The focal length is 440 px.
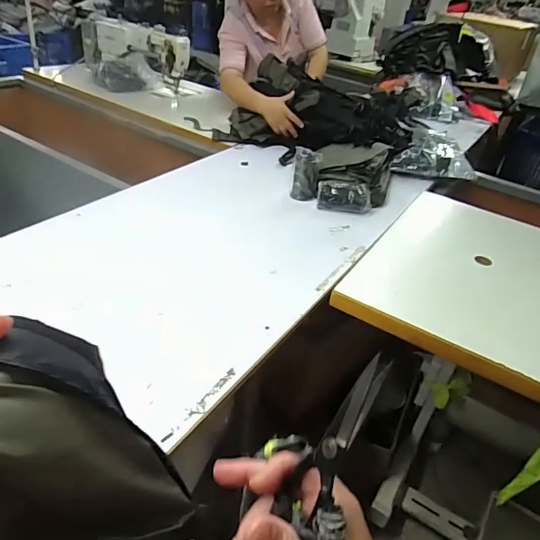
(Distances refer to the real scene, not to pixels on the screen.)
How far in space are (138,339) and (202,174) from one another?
0.631m

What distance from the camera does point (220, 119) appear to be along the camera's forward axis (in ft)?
5.076

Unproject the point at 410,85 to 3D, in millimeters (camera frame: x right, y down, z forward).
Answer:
(625, -819, 1954)

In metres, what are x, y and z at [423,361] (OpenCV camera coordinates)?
(0.425, 0.253, 1.220)

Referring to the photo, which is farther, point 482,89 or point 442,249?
point 482,89

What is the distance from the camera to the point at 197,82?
2.401m

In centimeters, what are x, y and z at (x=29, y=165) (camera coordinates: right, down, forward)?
(-91.0, -39.6, 166.3)

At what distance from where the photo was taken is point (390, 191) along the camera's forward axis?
126.5 centimetres

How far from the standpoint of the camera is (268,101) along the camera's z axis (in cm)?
141.0

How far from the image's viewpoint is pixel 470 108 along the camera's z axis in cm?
195.2

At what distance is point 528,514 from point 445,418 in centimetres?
32.5

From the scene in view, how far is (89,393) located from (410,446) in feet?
4.120

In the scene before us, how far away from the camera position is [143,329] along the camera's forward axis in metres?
0.759

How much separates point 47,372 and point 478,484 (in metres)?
1.415

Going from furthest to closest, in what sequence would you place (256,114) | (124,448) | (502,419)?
(256,114), (502,419), (124,448)

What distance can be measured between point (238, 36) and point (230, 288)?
109.6cm

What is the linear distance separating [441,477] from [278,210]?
1.006 m

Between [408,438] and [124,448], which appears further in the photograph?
[408,438]

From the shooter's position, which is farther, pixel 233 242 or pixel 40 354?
pixel 233 242

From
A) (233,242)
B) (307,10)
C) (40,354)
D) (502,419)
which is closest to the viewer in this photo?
(40,354)

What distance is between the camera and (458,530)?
1.193m

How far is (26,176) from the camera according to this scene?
5.550 ft

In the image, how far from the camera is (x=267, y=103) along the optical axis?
141.0 cm
